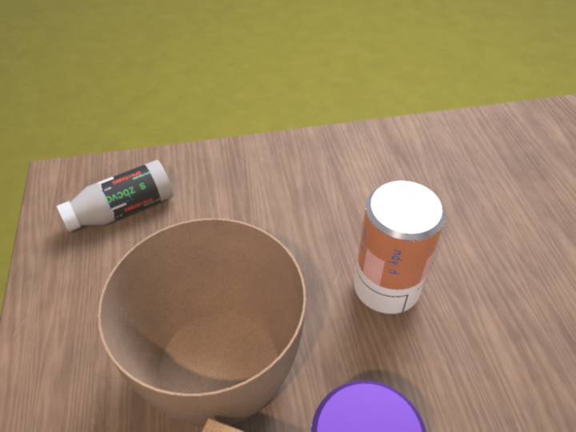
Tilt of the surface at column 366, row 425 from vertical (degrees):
90
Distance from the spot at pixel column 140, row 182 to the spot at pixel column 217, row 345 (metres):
0.200
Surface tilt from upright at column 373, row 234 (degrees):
0
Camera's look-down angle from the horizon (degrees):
49
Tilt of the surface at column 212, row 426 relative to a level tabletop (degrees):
1
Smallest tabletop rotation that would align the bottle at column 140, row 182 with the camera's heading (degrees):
59
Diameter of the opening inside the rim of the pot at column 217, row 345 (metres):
0.148
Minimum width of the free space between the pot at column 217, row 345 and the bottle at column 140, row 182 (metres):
0.136
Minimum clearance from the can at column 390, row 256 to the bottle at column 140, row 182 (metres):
0.220
